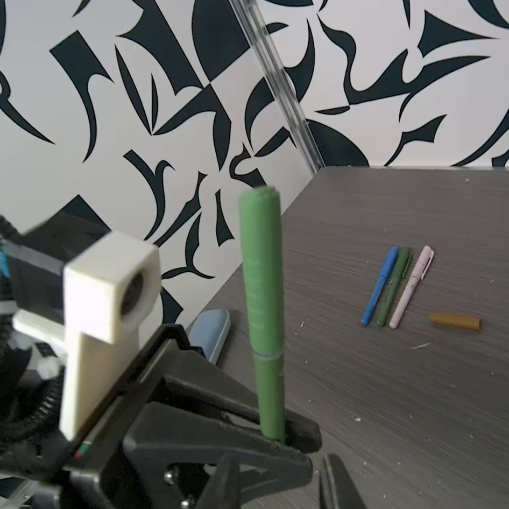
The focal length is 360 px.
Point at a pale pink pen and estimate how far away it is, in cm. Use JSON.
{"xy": [425, 258], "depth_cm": 53.3}
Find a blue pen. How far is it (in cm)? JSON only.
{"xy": [393, 256], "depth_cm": 56.6}
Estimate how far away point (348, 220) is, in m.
0.700
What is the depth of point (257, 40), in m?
0.765
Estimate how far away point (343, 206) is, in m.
0.740
